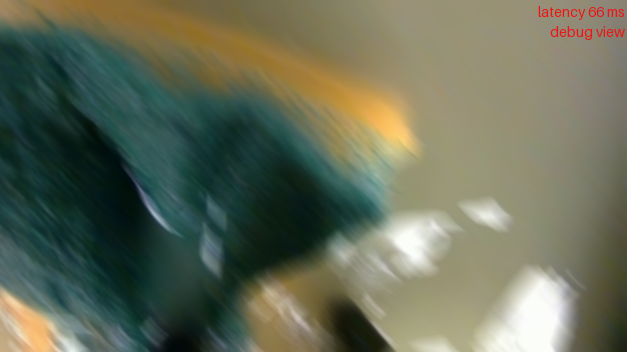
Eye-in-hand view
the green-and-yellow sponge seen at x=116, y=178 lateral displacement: left: 3.0 centimetres
